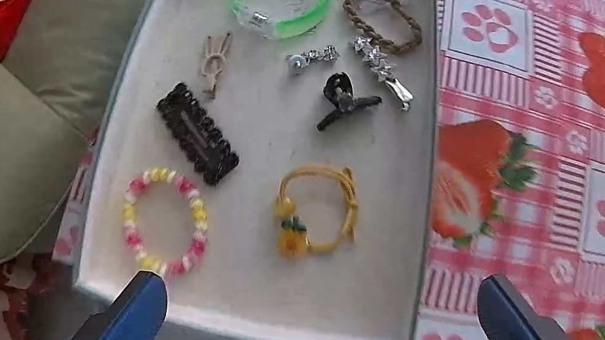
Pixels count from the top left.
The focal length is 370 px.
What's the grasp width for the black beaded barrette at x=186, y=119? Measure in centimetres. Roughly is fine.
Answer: Around 3 cm across.
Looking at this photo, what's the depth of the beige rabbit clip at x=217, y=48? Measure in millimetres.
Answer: Somewhere near 268 mm.
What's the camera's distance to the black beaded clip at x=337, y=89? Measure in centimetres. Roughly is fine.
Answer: Roughly 25 cm from the viewpoint.
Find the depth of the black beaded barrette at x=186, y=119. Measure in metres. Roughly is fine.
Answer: Looks like 0.25 m.
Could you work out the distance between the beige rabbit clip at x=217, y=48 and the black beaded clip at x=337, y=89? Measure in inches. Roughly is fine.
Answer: Somewhere around 4 in.
